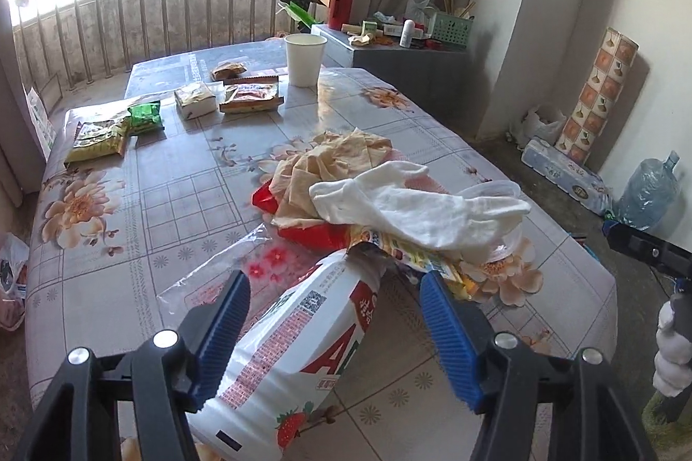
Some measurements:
the white paper cup_width (cm)	6
deeper object, the white rag vs the tabletop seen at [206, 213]	tabletop
greater camera distance (the white paper cup, the red wrapper)	white paper cup
far object the white milk bottle vs the crumpled tan cloth	crumpled tan cloth
